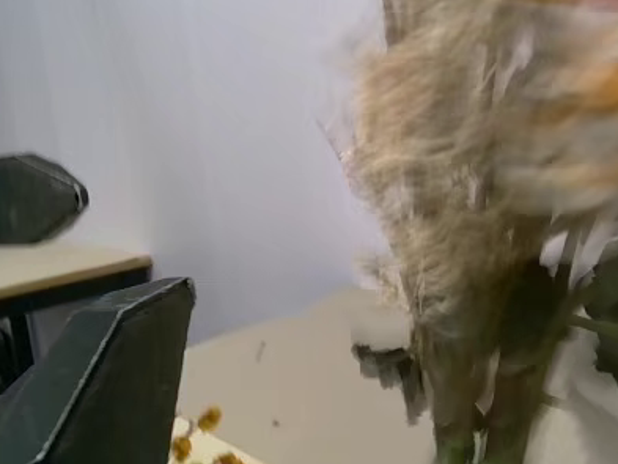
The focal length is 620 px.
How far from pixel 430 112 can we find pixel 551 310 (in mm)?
34

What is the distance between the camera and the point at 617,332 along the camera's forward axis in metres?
0.090

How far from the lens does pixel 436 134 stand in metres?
0.081

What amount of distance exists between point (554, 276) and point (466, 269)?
0.013 metres

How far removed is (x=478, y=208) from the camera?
0.082 m

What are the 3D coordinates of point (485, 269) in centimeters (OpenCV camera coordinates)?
(2.5, 0.5, 8.6)

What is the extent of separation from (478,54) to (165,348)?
2.30 inches

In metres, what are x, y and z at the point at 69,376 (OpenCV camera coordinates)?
(-0.026, 0.016, 0.068)

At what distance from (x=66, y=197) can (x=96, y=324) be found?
0.106 metres

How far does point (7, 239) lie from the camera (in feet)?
0.621

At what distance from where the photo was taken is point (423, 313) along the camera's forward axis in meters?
0.092

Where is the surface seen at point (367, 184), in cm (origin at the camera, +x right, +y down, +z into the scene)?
(0.8, -0.7, 8.9)

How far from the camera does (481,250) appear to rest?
0.277 ft

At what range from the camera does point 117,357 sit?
72 mm

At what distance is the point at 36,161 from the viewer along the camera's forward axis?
179 mm

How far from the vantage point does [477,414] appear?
0.095m
